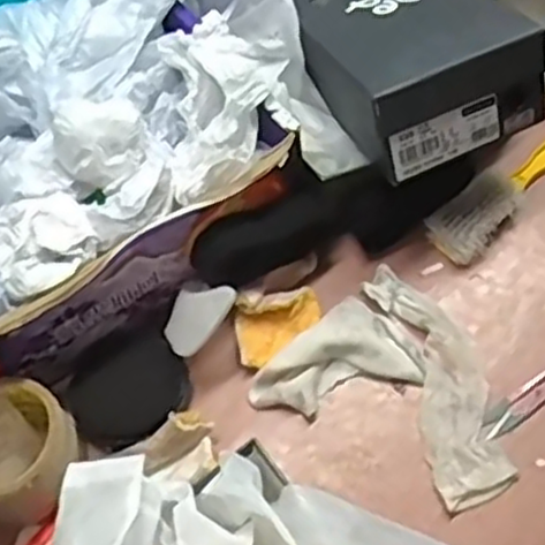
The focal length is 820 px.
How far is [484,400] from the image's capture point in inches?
27.41

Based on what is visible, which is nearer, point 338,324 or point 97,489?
point 97,489

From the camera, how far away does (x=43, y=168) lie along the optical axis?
2.221ft

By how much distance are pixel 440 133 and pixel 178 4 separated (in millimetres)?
276

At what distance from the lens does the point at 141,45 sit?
28.29 inches

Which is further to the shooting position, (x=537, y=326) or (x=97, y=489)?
(x=537, y=326)

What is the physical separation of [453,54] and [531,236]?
0.735 ft

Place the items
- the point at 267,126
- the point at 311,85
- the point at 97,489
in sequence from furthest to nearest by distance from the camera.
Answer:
the point at 311,85
the point at 267,126
the point at 97,489

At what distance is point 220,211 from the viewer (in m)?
0.677

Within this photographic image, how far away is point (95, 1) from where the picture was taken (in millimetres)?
695

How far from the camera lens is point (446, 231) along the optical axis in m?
0.755

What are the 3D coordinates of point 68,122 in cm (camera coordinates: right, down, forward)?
(-15.6, -11.7, 65.0)

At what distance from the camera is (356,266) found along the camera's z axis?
77.0cm

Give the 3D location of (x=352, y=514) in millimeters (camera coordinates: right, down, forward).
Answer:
(56, 164, 576)

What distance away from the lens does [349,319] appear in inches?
28.55

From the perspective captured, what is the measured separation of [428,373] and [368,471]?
3.84 inches

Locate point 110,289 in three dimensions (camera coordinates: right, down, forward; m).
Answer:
(-0.125, 0.012, 0.664)

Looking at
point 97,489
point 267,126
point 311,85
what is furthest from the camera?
point 311,85

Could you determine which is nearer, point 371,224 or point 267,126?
point 267,126

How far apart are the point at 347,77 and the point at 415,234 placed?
0.589ft

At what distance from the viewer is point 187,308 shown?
0.692 metres

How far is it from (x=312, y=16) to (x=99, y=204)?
25.7cm

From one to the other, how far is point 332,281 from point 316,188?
3.66 inches
